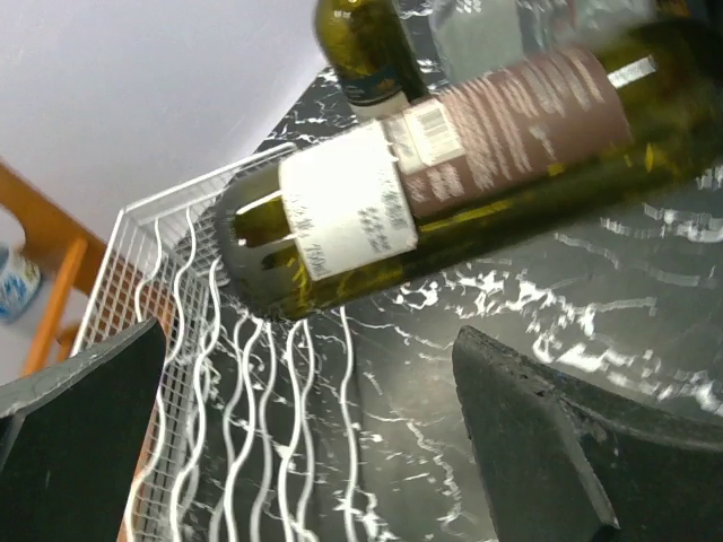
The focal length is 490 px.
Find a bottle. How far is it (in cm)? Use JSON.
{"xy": [598, 123], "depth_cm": 17.2}
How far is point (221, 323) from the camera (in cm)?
55.6
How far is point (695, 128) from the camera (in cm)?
17.6
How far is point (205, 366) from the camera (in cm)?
53.0
